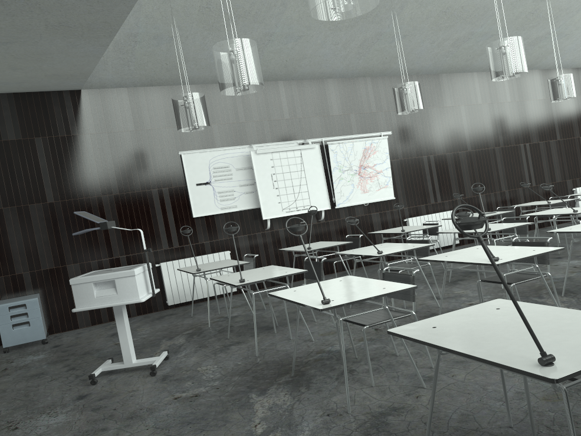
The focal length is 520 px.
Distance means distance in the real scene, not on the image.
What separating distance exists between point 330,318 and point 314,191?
10.4 feet

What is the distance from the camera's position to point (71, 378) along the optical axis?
479 centimetres

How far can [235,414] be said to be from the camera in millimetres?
3393

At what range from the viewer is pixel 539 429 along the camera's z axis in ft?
8.58

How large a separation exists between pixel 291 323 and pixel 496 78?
3.44 meters

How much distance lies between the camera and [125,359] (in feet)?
15.3

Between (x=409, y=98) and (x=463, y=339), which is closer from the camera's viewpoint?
(x=463, y=339)

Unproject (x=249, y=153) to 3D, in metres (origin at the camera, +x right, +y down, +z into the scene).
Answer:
(-0.64, -1.01, 8.19)

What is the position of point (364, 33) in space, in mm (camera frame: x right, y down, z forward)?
(1115, -2770, 7842)

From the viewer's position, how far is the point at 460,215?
4.15 meters

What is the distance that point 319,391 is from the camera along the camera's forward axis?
11.7ft

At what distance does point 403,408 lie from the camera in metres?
3.10

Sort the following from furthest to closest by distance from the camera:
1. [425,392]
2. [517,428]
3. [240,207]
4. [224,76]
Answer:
[240,207]
[224,76]
[425,392]
[517,428]

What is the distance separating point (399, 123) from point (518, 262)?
5.66 m

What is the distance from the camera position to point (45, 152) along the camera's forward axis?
23.2 feet

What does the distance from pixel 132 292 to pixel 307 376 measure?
1634 millimetres

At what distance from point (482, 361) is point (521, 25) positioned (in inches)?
338

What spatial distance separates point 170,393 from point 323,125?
5.79 meters

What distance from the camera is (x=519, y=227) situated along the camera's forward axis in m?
6.41

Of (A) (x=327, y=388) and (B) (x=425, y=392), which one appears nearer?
(B) (x=425, y=392)

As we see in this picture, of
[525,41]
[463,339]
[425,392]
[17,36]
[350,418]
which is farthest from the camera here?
[525,41]

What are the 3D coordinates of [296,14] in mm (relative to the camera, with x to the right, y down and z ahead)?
(87, -2713, 6974)

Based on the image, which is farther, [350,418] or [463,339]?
[350,418]
